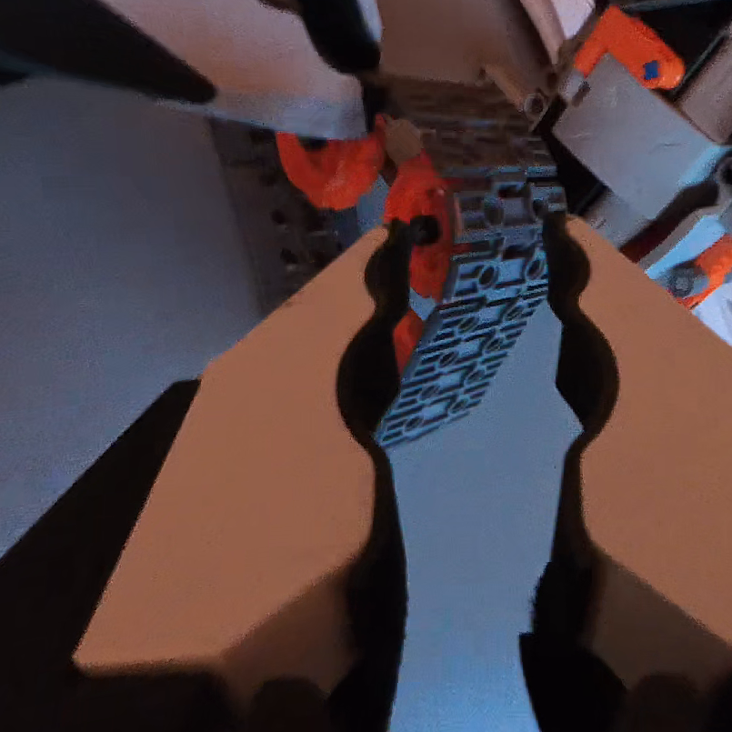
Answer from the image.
Prompt: For my depth test, please say which of the point at column 196, row 396 and the point at column 95, row 213 is the farther object.
Response: point at column 95, row 213

Prompt: Estimate how far from the lens the track @ column 466, row 327 is. (Unit: metres) A rough figure will do.
Response: 0.17

Prompt: Which is closer: the point at column 53, row 708, the point at column 484, row 617?
Response: point at column 53, row 708

Prompt: Estimate depth: the point at column 655, row 132. (Unit: metres) A rough figure will do.
Response: 0.15

Prompt: Give the depth of the point at column 614, row 521 relative to the camera. (Unit: metres) A rough figure will do.
Response: 0.07

Prompt: The track @ column 466, row 327 and the point at column 53, row 708: distance (metres)? A rough figure will do.
Response: 0.12

Prompt: Work out how far the point at column 630, row 393 is from the camera's viewpoint. (Unit: metres) A rough figure will do.
Response: 0.09

Prompt: How far is the point at column 655, row 132 located from the point at column 95, row 213 (metres)? A rough figure will do.
Response: 0.14

